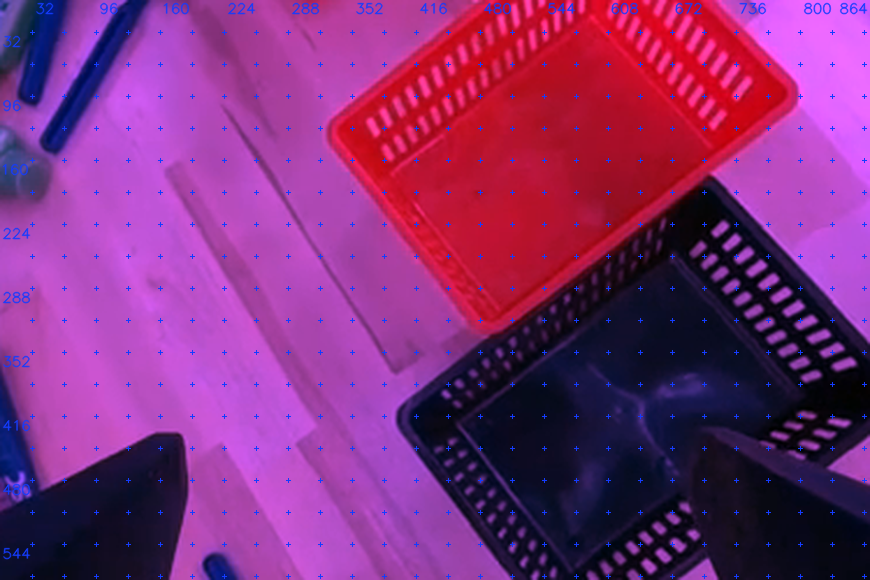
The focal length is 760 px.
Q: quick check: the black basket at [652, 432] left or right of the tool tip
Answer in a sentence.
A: Horizontally, the black basket at [652, 432] is offset from the gripper to the right.
